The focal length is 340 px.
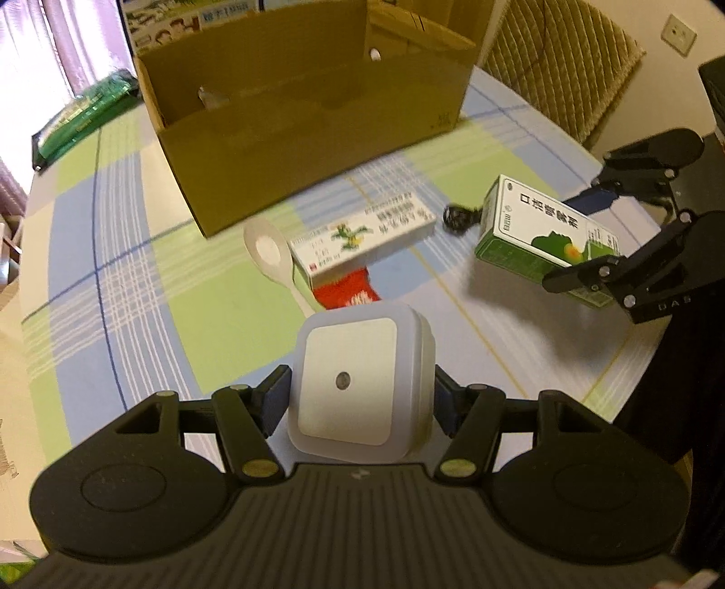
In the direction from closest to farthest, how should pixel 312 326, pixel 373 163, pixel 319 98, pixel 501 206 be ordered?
pixel 312 326 → pixel 501 206 → pixel 319 98 → pixel 373 163

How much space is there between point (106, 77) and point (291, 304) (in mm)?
543

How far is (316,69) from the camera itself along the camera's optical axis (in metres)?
0.426

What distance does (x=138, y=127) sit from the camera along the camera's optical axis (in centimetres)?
37.6

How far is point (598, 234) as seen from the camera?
0.201 metres

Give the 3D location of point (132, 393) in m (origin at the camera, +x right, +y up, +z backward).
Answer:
(-0.188, -0.085, -0.222)

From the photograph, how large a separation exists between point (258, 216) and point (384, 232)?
127 mm

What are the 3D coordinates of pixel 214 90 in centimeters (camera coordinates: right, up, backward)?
(-19.2, 26.2, -35.7)

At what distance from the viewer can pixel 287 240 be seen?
0.999ft

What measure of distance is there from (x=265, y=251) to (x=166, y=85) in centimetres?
26.8

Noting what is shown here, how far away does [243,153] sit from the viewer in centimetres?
24.4

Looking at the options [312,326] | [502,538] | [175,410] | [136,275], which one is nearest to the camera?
[502,538]

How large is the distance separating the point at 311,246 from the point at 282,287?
0.143 ft

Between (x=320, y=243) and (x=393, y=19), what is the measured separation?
0.345 metres

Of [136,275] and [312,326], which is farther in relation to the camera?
[136,275]

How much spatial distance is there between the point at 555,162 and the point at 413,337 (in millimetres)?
426

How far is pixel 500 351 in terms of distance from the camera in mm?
262

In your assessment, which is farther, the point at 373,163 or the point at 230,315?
the point at 373,163

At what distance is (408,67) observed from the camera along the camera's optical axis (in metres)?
0.264

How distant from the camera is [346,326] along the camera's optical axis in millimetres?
138

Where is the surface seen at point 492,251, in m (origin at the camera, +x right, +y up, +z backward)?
(0.084, 0.025, -0.202)

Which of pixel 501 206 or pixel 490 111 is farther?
pixel 490 111

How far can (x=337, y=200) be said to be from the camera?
0.330m
